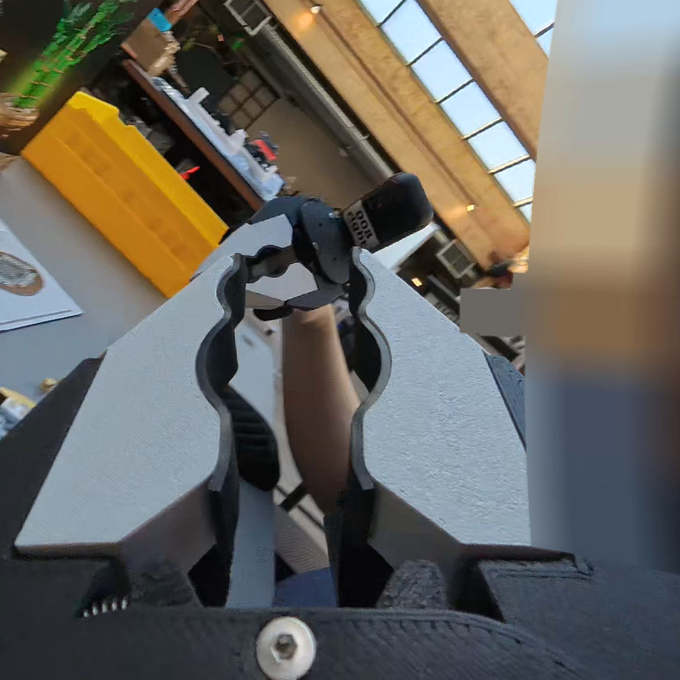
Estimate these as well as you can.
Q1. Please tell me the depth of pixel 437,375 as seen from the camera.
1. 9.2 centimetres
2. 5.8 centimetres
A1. 1. 9.2 centimetres

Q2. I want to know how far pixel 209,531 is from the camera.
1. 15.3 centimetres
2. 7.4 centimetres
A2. 2. 7.4 centimetres

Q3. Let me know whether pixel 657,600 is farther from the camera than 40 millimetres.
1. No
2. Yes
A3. 2. Yes

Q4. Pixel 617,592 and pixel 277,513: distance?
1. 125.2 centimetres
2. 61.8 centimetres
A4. 2. 61.8 centimetres

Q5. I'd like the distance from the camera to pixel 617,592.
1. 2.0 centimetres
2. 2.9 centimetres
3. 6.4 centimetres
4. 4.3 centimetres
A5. 3. 6.4 centimetres

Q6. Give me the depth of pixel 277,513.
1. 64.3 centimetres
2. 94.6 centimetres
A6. 1. 64.3 centimetres

